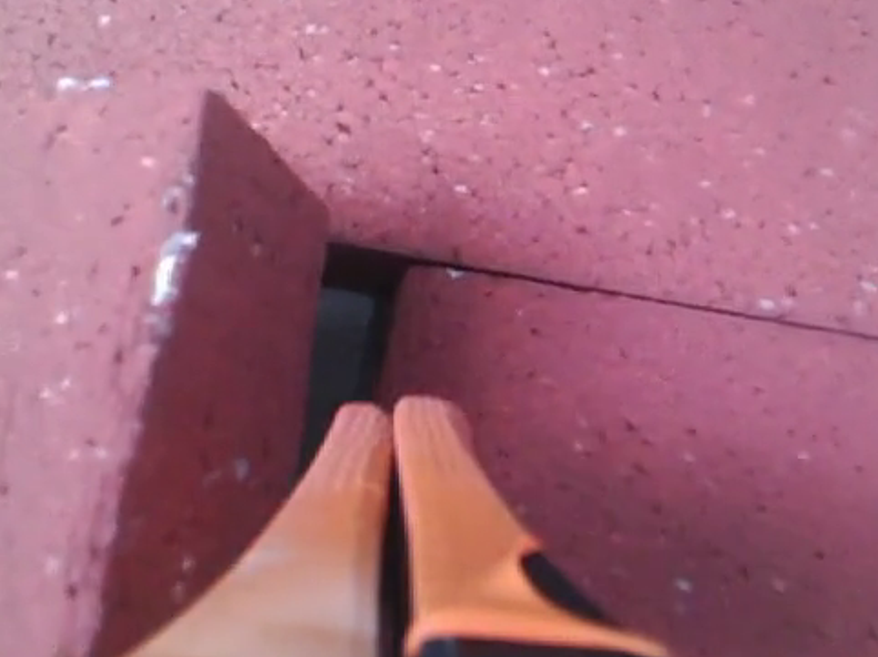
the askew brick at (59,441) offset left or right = left 0.040 metres
